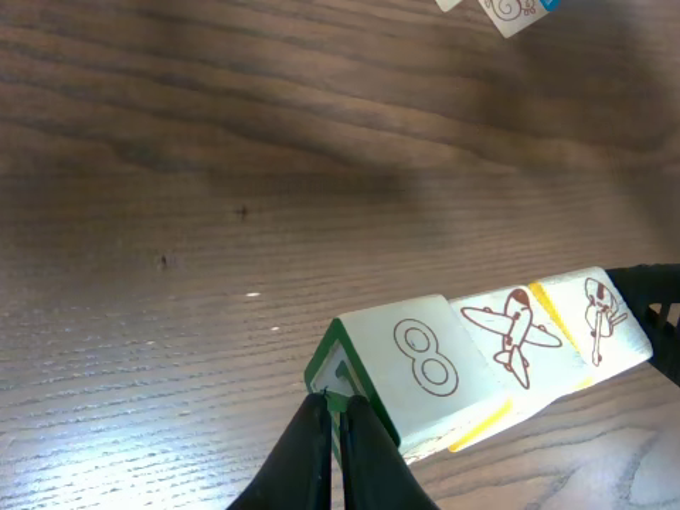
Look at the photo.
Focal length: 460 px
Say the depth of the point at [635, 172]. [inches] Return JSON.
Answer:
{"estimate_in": 12.3}
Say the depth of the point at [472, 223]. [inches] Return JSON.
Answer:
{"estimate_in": 9.9}
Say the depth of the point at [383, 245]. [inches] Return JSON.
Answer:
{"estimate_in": 8.9}
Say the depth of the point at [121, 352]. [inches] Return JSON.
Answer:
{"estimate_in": 6.9}
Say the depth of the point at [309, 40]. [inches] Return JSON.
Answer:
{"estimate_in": 8.4}
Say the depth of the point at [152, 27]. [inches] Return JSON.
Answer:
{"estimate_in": 7.3}
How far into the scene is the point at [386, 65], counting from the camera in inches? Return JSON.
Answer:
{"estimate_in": 9.1}
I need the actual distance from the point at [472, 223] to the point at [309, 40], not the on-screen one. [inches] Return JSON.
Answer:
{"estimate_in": 4.9}
